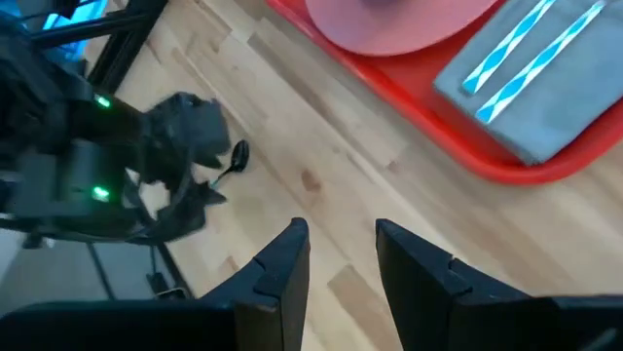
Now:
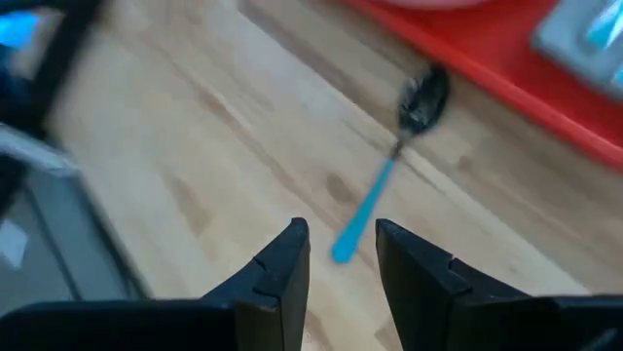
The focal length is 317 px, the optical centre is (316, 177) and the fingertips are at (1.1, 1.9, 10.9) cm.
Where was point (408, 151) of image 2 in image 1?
[356, 155]
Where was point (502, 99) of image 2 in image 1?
[415, 123]
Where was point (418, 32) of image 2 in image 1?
[364, 71]
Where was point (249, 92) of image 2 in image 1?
[252, 105]
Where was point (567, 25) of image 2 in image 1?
[454, 76]
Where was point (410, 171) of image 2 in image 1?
[358, 170]
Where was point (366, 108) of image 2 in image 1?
[329, 121]
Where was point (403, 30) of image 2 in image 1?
[354, 68]
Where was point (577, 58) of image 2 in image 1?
[460, 99]
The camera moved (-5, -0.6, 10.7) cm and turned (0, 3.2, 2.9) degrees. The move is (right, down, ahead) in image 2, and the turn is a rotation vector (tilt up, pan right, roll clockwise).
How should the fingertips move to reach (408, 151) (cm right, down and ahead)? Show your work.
In image 1: (356, 155)
Lens distortion: small
With the camera's turn undone = (356, 155) rotated by (0, -3.2, -2.9) degrees = (337, 154)
Parallax in x = 337 - 408 = -71 px
Pixels from centre = 337 - 316 = 21 px
Depth = (focal length * move right - pixels from centre * move ahead) / parallax = (317 * (-5) - 21 * 10.7) / (-71) = (-1585 - 224.7) / (-71) = -1809.7 / (-71) = 25.5 cm
Right of the camera = (x - centre x) * depth / focal length = (408 - 316) * 25.5 / 317 = 7.4 cm
Down from the camera = (y - centre y) * depth / focal length = (151 - 177) * 25.5 / 317 = -2.1 cm
From the fingertips = (right, down, depth) - fingertips = (7.4, -2.1, 25.5) - (1.1, 1.9, 10.9) = (6.3, -4.0, 14.6) cm
Between the fingers? no
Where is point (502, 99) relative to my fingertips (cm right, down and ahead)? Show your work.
In image 1: (415, 123)
Lens distortion: small
With the camera's turn undone = (415, 123) rotated by (0, -3.2, -2.9) degrees = (393, 119)
Parallax in x = 393 - 502 = -109 px
Pixels from centre = 393 - 316 = 77 px
Depth = (focal length * move right - pixels from centre * move ahead) / parallax = (317 * (-5) - 77 * 10.7) / (-109) = (-1585 - 823.9) / (-109) = -2408.9 / (-109) = 22.1 cm
Right of the camera = (x - centre x) * depth / focal length = (502 - 316) * 22.1 / 317 = 13.0 cm
Down from the camera = (y - centre y) * depth / focal length = (99 - 177) * 22.1 / 317 = -5.4 cm
From the fingertips = (right, down, depth) - fingertips = (13.0, -5.4, 22.1) - (1.1, 1.9, 10.9) = (11.9, -7.3, 11.2) cm
Between the fingers? no
